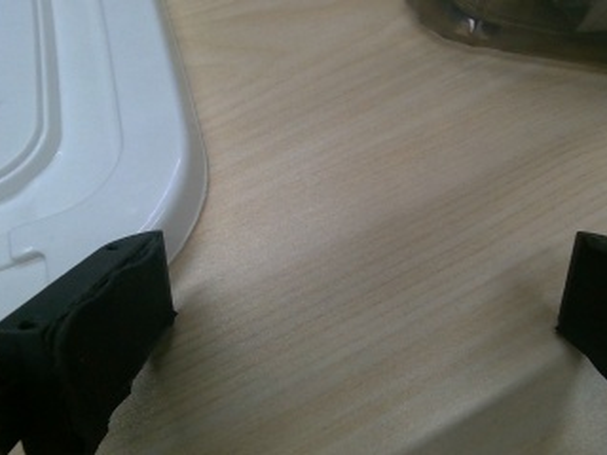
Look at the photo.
Q1. I want to know how far the spot at pixel (183, 114) is from the camera. Tell me briefly.
A1. Depth: 11.3 centimeters.

Q2. Give the depth of the spot at pixel (583, 361) relative to the camera. Tell me briefly.
A2. The camera is 8.9 centimeters from the spot at pixel (583, 361).

Q3. The spot at pixel (217, 385) is it farther from camera than the spot at pixel (353, 156)? Reply YES or NO.
A3. NO

